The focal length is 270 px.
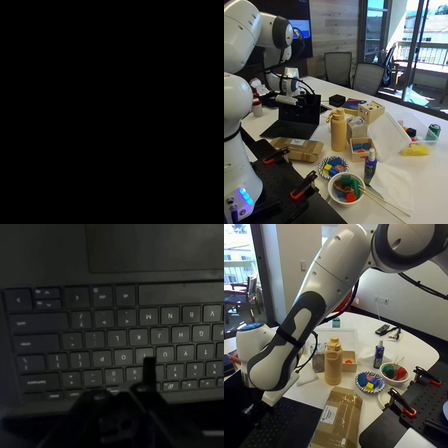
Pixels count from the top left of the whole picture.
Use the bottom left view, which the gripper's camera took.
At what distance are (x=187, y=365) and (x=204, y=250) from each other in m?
0.102

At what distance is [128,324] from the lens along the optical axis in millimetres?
230

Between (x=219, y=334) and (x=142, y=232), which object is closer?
(x=142, y=232)

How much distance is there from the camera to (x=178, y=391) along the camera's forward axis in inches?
9.79

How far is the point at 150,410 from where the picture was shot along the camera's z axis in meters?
0.098

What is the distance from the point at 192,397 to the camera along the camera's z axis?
0.250 meters

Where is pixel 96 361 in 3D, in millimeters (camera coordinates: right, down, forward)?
(-13, 23, 240)

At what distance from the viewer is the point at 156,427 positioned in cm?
9.2

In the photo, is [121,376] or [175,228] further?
[121,376]

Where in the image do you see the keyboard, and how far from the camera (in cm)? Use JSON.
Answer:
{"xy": [191, 334], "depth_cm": 23.4}

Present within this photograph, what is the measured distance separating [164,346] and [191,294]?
52 millimetres

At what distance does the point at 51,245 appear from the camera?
0.706 feet

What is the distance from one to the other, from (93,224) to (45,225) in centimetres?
3.5

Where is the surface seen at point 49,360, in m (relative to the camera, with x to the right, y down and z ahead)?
(-0.052, 0.021, 0.240)

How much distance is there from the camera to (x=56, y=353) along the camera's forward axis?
0.782 ft

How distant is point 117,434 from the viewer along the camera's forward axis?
11.7cm

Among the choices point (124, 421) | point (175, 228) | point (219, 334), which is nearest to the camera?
point (124, 421)

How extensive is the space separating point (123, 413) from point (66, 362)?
0.133 metres
